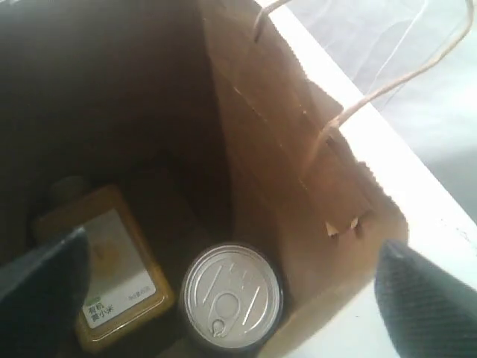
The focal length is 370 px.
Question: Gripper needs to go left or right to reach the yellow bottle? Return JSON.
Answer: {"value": "left"}

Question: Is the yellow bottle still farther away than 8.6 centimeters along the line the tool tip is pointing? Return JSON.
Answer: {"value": true}

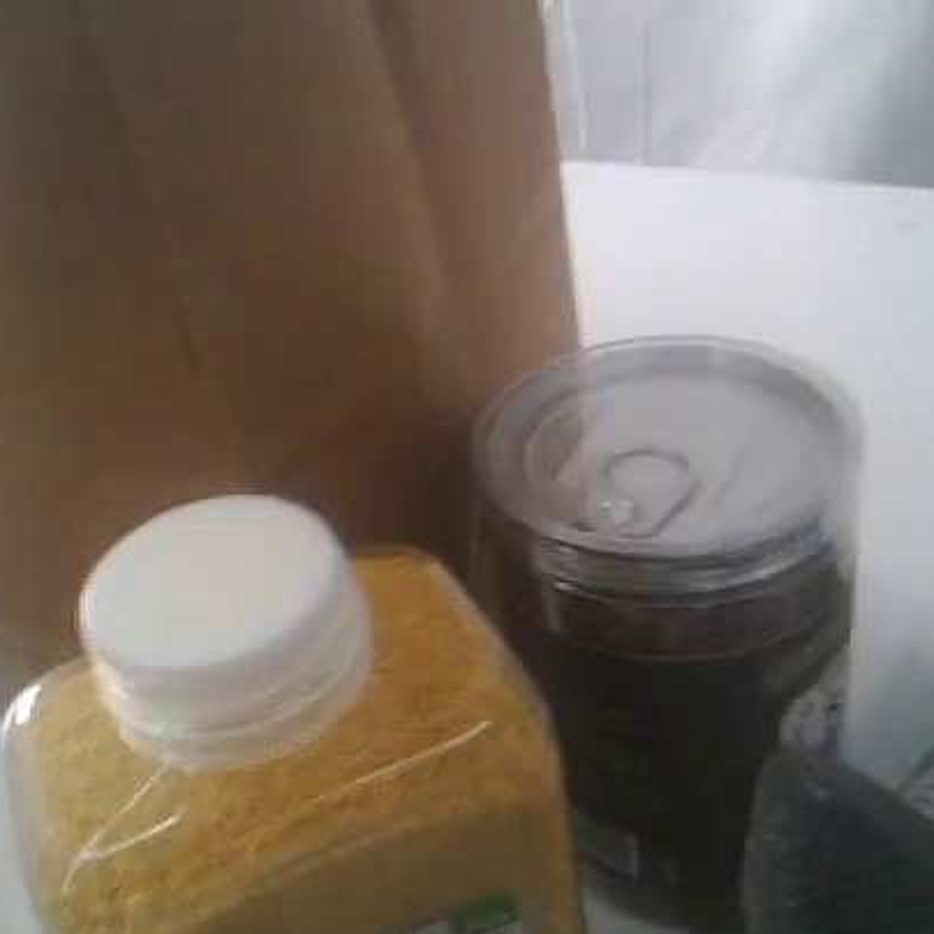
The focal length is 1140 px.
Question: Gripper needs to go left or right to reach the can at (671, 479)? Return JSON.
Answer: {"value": "right"}

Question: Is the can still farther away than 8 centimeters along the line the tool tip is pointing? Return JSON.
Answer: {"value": true}

